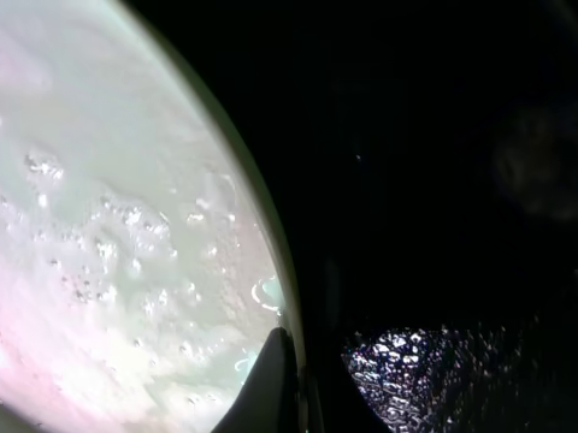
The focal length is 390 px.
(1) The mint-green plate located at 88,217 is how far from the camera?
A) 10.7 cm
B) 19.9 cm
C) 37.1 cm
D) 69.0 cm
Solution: A) 10.7 cm
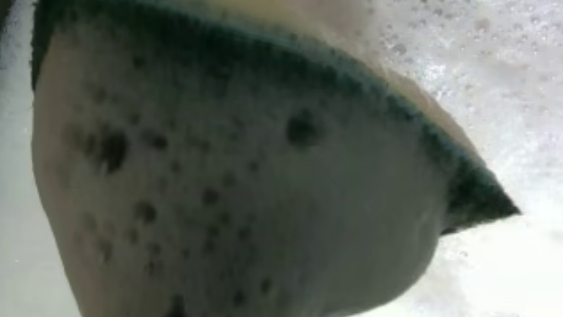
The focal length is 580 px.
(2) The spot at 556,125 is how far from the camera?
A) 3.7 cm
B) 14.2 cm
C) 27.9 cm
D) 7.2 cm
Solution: B) 14.2 cm
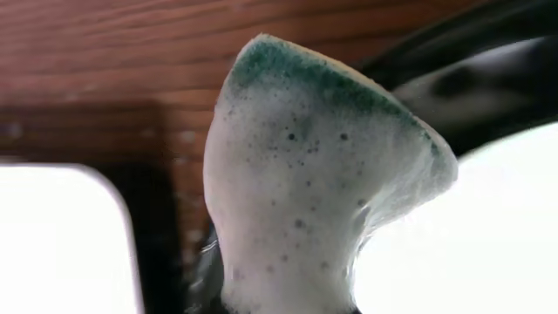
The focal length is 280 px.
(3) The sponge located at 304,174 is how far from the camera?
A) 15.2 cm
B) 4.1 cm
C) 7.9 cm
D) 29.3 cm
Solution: C) 7.9 cm
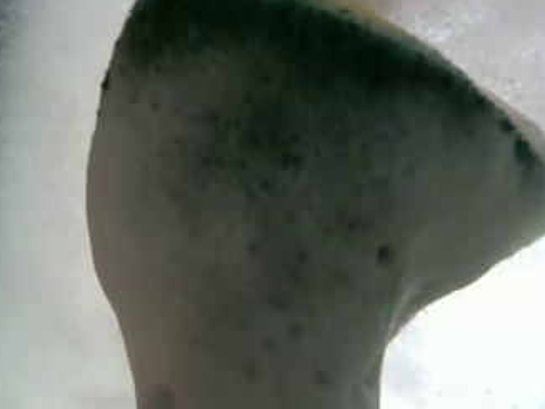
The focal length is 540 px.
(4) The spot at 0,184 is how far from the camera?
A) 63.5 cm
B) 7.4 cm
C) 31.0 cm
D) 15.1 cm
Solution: D) 15.1 cm
